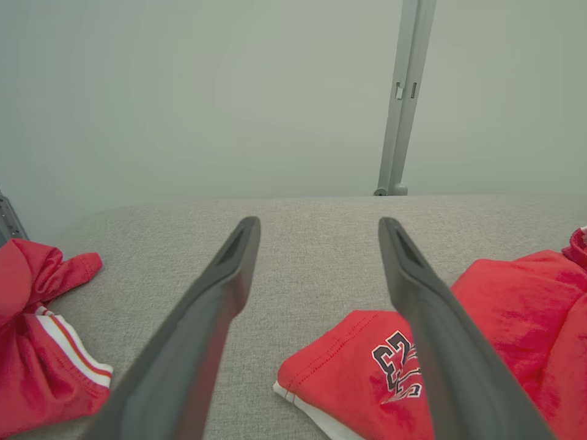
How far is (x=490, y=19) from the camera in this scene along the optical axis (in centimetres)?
58.5

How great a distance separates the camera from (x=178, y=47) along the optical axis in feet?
1.966

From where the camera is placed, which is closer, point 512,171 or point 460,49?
point 460,49

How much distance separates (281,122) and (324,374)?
0.588 meters

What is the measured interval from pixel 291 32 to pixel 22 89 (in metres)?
0.578

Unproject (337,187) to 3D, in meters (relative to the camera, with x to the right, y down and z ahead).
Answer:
(0.115, -0.084, 0.774)

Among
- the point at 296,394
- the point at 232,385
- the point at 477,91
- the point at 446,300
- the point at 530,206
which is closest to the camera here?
the point at 446,300

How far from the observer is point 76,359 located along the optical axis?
8.63 inches

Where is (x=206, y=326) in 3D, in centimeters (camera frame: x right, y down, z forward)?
(-2.0, 2.4, 6.9)

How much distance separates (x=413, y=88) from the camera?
0.659 m

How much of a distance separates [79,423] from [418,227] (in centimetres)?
37.4

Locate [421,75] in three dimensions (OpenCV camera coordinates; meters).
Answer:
(0.287, -0.325, 0.644)

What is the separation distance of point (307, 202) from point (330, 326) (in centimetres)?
22.7

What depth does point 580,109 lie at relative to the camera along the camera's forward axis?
682mm

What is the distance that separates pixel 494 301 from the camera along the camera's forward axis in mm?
227

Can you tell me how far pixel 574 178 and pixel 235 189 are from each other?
0.942 meters

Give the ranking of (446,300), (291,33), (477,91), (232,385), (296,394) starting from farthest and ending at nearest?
(477,91) → (291,33) → (232,385) → (296,394) → (446,300)

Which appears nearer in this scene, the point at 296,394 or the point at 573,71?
the point at 296,394

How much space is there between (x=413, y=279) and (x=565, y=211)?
1.696 ft

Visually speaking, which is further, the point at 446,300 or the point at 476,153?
the point at 476,153

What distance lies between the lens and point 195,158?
2.372 ft

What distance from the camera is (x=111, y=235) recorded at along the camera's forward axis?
0.386m

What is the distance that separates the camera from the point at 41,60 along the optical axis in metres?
0.601
